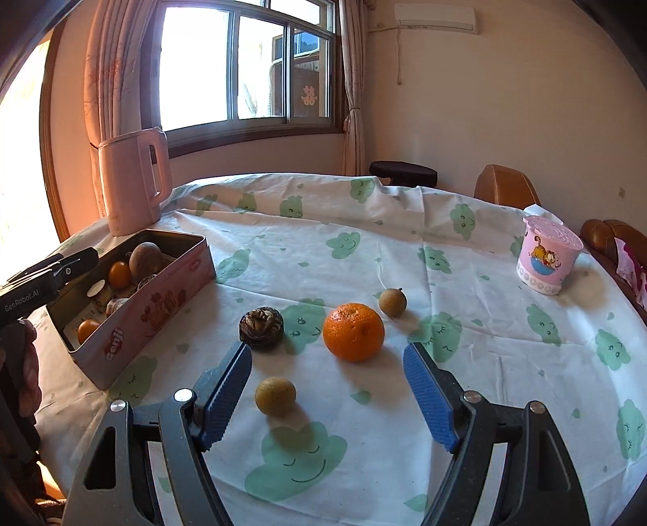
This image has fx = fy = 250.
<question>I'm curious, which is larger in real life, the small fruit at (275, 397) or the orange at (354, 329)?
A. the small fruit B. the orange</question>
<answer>B.</answer>
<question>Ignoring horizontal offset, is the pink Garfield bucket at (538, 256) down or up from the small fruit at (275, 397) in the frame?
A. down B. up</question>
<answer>B.</answer>
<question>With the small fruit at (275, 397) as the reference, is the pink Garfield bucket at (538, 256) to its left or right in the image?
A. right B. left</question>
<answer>A.</answer>
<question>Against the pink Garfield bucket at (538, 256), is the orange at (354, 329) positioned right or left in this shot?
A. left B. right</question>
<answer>A.</answer>
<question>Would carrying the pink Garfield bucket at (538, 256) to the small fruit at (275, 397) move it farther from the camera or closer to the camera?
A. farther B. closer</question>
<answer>B.</answer>
